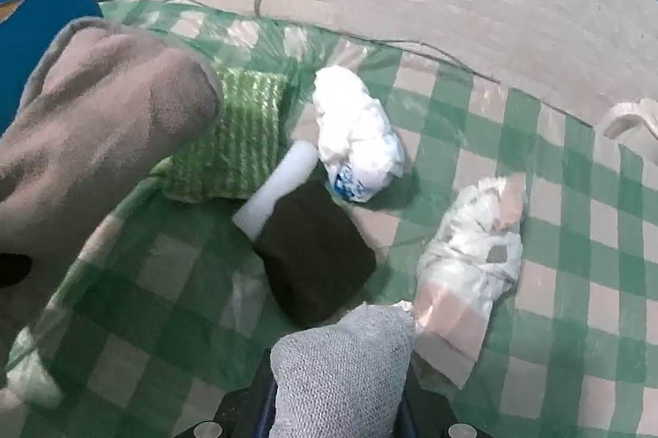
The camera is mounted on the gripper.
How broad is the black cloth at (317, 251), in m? 0.055 m
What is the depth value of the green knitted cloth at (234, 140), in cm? 22.8 cm
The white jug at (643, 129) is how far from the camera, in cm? 46.8 cm
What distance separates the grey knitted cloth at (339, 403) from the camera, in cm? 8.1 cm
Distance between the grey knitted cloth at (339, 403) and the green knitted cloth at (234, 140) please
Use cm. 19.6 cm
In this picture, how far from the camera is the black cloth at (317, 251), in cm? 18.5 cm
